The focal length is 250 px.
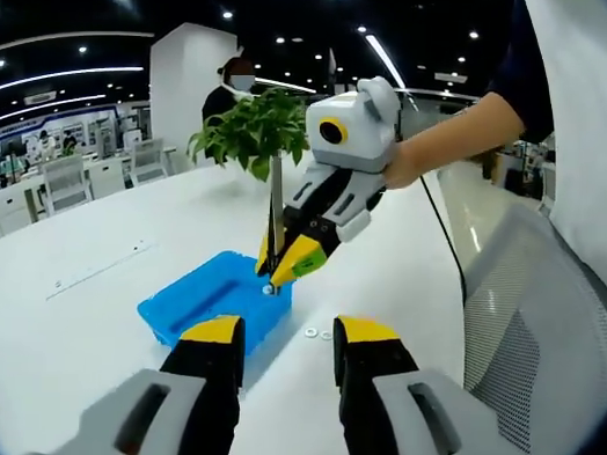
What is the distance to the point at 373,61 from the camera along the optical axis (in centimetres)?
422.9

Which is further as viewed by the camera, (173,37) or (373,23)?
(373,23)

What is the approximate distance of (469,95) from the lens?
13.576ft

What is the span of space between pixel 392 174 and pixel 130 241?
1.774 feet

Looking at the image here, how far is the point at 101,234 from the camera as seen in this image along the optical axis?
0.472 meters

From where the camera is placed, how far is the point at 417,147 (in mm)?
242

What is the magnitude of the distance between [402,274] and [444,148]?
219mm

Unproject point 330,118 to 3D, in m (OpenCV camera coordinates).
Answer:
(0.024, -0.090, 0.188)

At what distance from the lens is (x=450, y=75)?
160.38 inches

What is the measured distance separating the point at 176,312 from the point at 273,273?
0.559 ft

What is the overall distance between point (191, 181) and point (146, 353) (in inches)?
35.11

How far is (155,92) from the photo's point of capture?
2796 millimetres

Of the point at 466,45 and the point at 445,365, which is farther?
the point at 466,45

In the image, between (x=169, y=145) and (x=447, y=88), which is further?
(x=447, y=88)

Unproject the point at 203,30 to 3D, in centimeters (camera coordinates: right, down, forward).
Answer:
(-138.2, -276.5, 239.9)

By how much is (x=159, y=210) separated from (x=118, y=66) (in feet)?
16.877

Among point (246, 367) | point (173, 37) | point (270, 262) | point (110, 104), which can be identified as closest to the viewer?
point (270, 262)

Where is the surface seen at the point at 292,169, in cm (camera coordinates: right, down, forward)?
(-5.2, -27.7, 115.0)

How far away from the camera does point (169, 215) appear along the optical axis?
1.970ft

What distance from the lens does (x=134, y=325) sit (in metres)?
0.249

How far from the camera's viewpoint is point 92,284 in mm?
302

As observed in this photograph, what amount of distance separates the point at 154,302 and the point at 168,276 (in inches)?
5.29

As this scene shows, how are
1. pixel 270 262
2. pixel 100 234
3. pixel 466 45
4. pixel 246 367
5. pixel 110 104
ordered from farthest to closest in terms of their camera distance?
1. pixel 110 104
2. pixel 466 45
3. pixel 100 234
4. pixel 246 367
5. pixel 270 262
